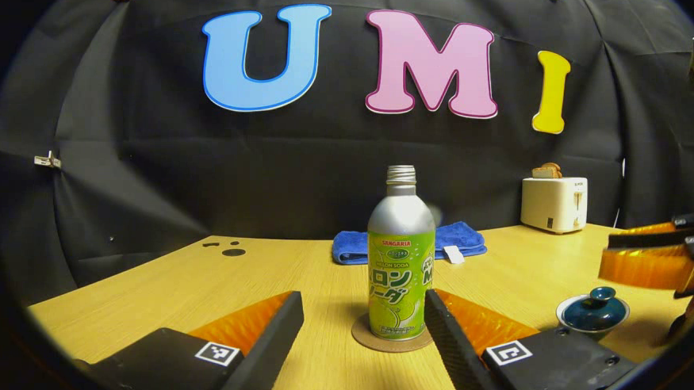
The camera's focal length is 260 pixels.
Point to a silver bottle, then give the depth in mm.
(x=400, y=261), 200mm
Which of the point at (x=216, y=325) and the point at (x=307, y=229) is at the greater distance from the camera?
point at (x=307, y=229)
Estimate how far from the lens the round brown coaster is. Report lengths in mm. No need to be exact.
208
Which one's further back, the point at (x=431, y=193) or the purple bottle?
can't see any purple bottle
